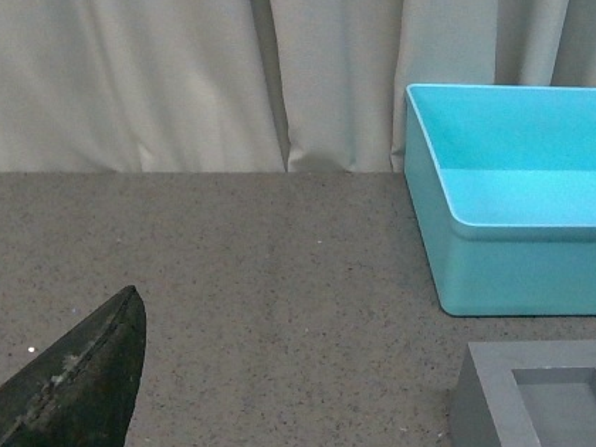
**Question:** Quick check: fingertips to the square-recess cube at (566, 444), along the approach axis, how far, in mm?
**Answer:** 115

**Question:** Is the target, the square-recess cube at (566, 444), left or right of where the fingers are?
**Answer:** right

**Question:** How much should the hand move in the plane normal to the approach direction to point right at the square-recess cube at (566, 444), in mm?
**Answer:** 121 to the right, 198 down

